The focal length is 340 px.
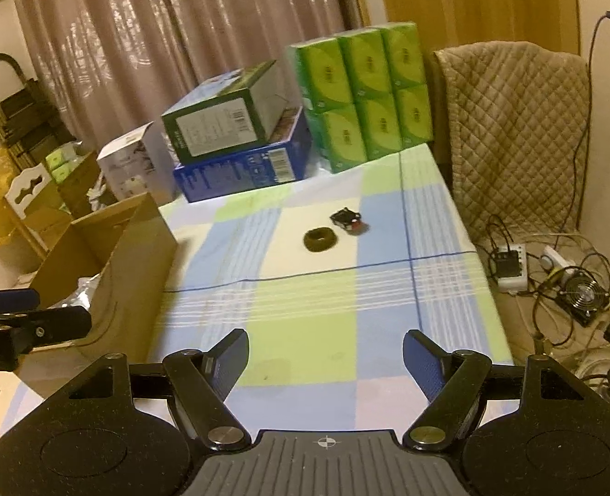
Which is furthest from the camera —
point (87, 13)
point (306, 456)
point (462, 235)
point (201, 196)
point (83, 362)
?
point (87, 13)

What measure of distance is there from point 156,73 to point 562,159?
1792 millimetres

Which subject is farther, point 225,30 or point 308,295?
point 225,30

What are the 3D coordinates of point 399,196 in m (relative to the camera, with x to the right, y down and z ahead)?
(0.162, -0.090, 0.572)

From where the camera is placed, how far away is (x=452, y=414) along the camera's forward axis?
2.39 inches

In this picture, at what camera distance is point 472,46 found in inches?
23.42

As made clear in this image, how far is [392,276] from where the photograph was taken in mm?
446

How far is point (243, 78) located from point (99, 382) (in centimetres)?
71.0

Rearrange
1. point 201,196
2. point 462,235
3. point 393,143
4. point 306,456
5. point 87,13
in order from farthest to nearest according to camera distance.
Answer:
point 87,13, point 201,196, point 393,143, point 462,235, point 306,456

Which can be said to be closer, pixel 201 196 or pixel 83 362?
pixel 83 362

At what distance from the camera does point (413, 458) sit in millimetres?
49

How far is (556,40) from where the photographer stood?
55.3 cm

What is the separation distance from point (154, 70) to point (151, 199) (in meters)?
1.347

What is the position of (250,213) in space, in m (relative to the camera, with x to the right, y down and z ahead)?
(-0.104, -0.066, 0.653)

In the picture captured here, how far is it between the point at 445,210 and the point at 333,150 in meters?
0.257

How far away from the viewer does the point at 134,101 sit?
63.79 inches

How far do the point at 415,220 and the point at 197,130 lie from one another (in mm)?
454

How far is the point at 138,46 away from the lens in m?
1.402

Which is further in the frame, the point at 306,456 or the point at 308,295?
the point at 308,295

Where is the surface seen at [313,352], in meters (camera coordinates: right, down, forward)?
(0.009, 0.122, 0.390)

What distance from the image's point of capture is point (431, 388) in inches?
3.84

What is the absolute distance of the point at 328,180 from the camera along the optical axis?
0.672 meters

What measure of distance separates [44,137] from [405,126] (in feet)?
6.819
